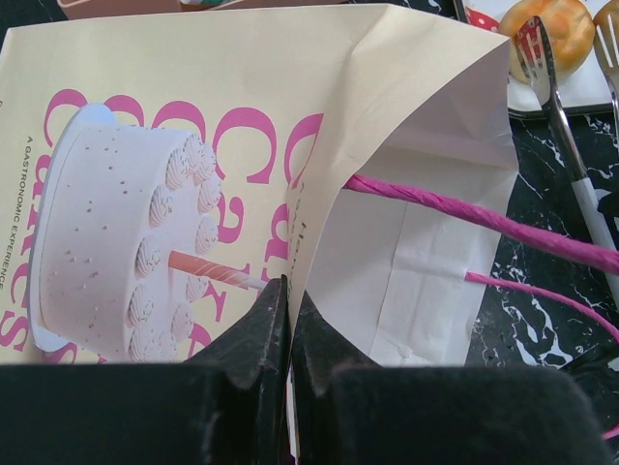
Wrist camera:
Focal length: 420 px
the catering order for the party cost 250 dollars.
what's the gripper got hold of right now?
it's pinching a cream paper bag with pink lettering.
Give the depth of the spot at pixel x=101, y=245 relative to the camera. Use centimetres. Tell me briefly.
Around 14.1cm.
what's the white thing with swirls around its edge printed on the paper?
it's a picture of a cake with a candle on it.
distance the round bun seen at x=558, y=29 and the spot at pixel x=256, y=47
Use centimetres. Tell me briefly.
Looks like 33.8cm.
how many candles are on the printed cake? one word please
one
Answer this for the image: the round bun seen at x=558, y=29 closer to the camera than the spot at pixel x=245, y=70? (Y/N)
N
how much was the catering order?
the catering order was 250 dollars.
Tell me the distance from the camera to the spot at pixel x=469, y=359. Use centimetres. Answer in a sentence.
I'd say 34.9cm.
